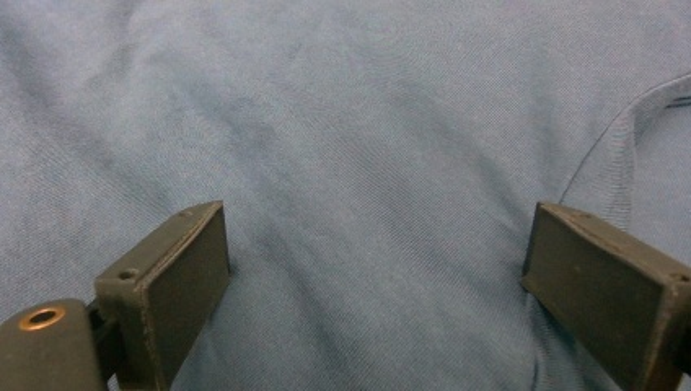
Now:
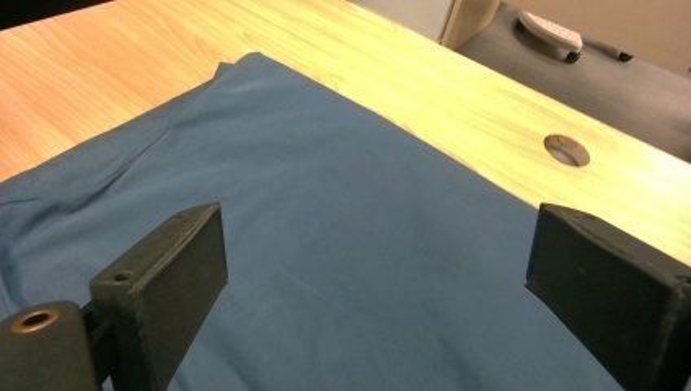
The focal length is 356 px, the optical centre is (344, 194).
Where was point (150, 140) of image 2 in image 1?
out of view
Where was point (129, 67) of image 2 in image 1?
out of view
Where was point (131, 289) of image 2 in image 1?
on the gripper
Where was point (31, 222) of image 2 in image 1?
out of view
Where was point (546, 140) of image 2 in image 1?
out of view
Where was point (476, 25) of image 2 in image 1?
out of view
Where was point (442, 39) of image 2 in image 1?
out of view
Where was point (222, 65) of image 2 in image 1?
out of view
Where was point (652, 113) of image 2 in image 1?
out of view
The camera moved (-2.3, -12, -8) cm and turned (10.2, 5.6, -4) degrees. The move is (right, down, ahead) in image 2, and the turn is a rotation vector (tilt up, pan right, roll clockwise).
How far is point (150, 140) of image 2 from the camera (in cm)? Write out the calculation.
Same point in image 1: out of view, so can't triangulate
Estimated depth: about 30.6 cm
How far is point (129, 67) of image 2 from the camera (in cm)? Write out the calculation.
Same point in image 1: out of view, so can't triangulate
Estimated depth: about 36.9 cm
